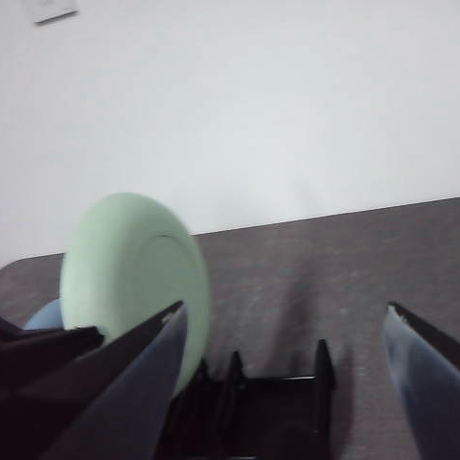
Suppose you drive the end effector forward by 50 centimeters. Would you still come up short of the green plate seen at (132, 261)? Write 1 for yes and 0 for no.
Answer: 0
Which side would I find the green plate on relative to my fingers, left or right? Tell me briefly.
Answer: Should be left.
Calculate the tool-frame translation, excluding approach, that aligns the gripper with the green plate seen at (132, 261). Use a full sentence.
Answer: Move the gripper 13.0 centimeters to the left and 8.6 centimeters down.
